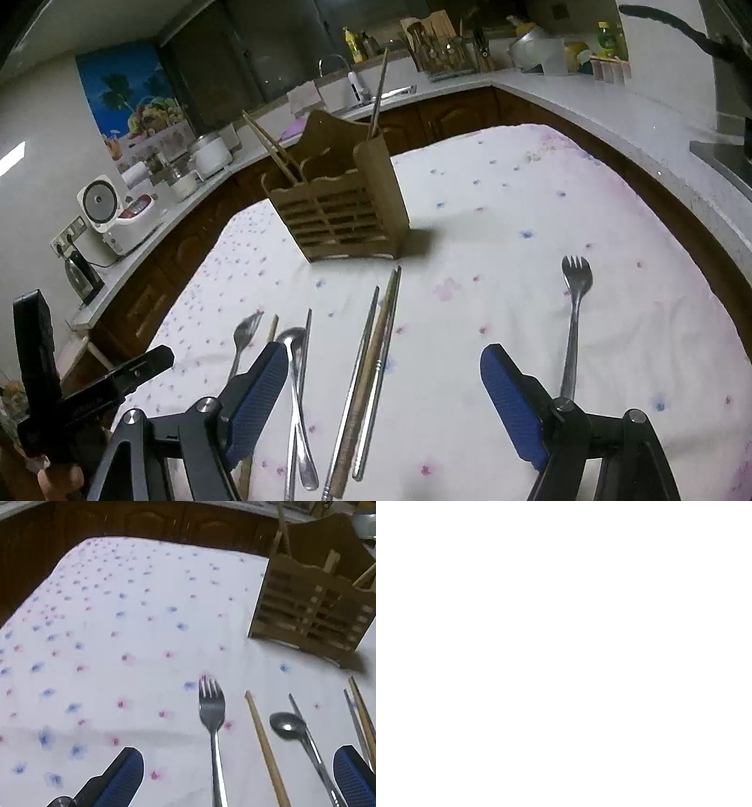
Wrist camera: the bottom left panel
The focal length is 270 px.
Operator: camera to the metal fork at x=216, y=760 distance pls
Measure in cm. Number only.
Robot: 20
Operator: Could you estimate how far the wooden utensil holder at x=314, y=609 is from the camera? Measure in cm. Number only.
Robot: 28
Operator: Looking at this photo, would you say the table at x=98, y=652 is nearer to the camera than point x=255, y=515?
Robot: Yes
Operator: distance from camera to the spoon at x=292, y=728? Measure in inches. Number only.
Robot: 9
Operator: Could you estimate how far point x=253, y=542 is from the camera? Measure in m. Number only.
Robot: 1.20
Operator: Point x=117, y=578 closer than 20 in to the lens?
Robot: Yes
